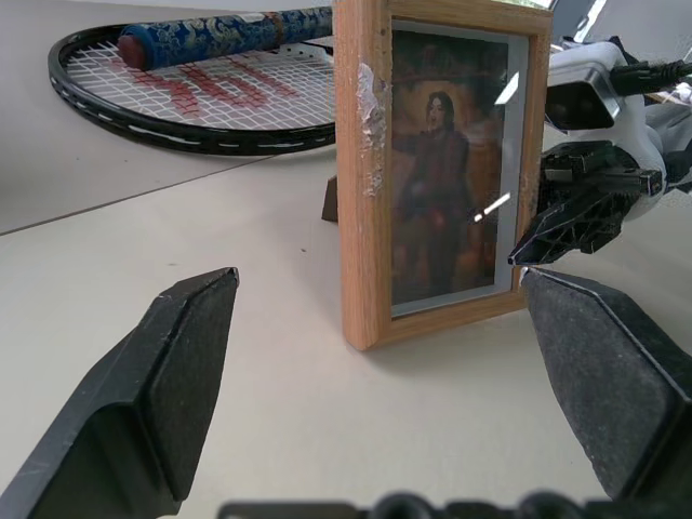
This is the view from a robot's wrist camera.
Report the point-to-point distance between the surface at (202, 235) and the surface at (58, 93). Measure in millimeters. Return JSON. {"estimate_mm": 205}
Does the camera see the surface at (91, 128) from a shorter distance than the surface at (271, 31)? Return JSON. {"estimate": true}
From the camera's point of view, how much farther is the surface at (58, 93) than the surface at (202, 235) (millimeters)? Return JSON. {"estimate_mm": 78}
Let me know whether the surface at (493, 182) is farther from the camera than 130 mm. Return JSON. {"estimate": true}
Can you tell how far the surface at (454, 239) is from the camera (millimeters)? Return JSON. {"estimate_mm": 232}
